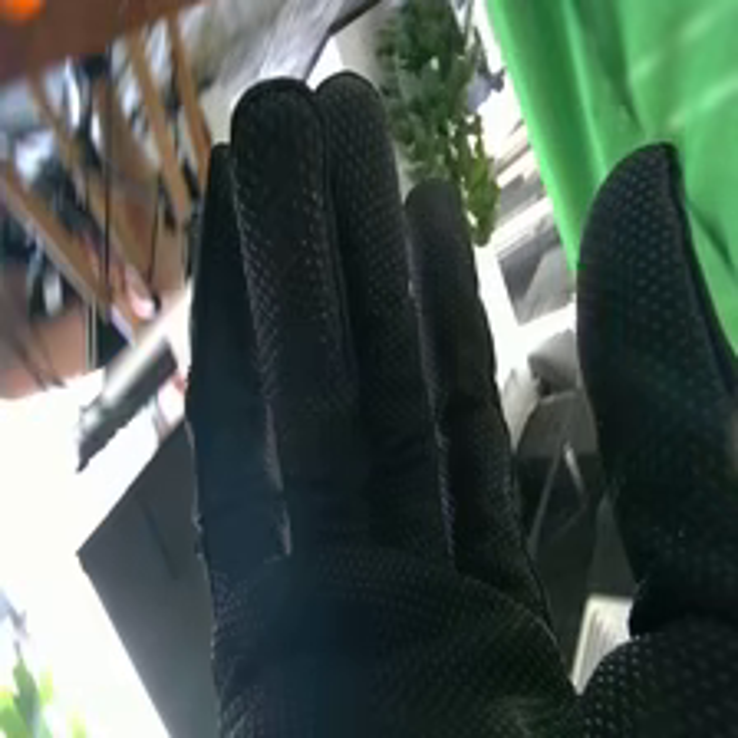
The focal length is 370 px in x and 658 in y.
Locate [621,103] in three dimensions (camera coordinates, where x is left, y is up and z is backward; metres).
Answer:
(-0.870, 0.518, -1.292)

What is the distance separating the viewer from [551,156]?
150.3 centimetres

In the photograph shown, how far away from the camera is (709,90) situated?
1.122 meters

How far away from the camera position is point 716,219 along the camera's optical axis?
1.201m

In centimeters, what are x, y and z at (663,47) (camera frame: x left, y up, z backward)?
(-91.5, 56.4, -116.0)

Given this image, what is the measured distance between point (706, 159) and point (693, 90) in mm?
136

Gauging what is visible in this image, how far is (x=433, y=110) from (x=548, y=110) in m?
1.681

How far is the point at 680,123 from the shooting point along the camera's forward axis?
119.9cm

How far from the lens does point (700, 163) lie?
1195mm

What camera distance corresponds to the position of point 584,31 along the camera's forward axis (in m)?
1.283

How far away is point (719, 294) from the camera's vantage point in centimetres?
123.6

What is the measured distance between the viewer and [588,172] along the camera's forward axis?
1.446 meters

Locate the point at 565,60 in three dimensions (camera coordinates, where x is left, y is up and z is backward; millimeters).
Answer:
(-702, 628, -1348)

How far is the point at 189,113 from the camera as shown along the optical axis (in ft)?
3.119
